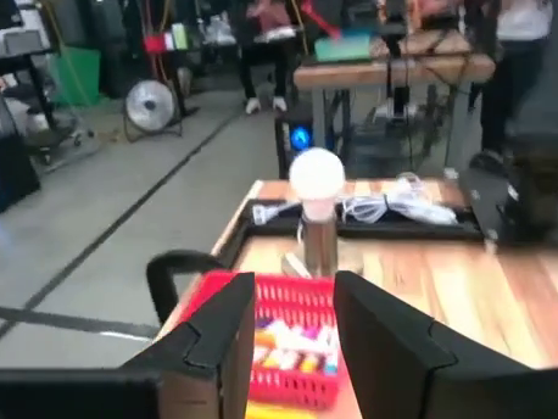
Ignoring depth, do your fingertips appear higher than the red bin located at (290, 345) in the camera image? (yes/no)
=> Yes
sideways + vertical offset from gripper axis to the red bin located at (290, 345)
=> Right: 1.5 centimetres, down: 17.2 centimetres
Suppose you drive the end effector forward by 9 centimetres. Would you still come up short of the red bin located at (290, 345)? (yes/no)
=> Yes
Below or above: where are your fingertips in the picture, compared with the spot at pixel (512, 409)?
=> Above
